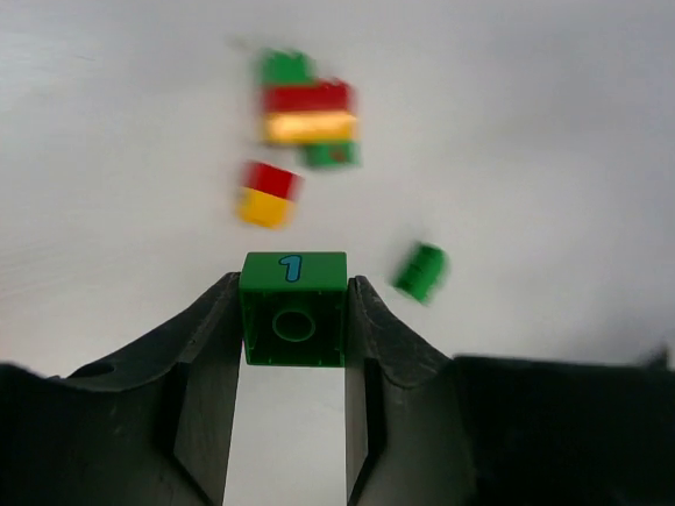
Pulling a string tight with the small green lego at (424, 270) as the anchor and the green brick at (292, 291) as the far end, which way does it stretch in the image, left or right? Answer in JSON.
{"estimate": "left"}
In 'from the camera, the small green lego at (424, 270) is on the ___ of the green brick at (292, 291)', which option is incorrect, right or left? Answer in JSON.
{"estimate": "left"}
